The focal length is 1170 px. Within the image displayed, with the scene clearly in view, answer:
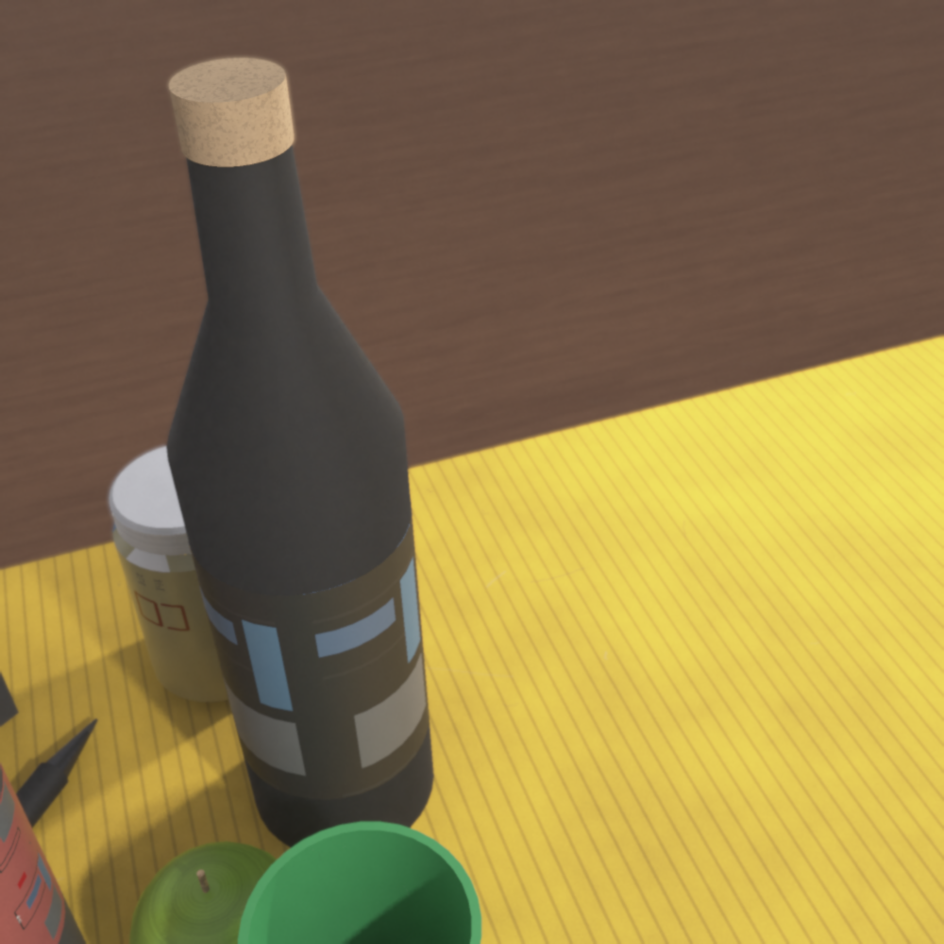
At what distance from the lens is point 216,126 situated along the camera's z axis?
0.29 metres

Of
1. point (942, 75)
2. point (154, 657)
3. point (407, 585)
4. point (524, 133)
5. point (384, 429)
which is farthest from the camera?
point (942, 75)

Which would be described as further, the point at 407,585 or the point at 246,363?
the point at 407,585

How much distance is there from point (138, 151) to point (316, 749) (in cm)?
232.1

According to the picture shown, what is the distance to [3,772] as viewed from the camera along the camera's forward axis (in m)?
0.36

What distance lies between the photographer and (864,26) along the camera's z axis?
9.643 ft

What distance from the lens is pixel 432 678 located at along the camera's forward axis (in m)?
0.54

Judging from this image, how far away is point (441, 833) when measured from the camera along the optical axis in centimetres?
47.3

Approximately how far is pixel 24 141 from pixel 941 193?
191.9 cm

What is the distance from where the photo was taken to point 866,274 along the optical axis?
2029 millimetres

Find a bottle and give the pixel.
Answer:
(294, 486)

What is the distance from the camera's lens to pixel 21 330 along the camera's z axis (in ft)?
6.47

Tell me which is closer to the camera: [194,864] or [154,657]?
[194,864]

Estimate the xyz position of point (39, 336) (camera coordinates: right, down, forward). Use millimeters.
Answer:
(-724, -227, 1956)

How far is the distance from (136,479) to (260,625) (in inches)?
5.20

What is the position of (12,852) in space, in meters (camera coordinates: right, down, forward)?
(-0.143, 0.118, 0.364)

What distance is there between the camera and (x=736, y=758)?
0.50 meters

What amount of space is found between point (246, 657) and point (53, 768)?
14.7 centimetres
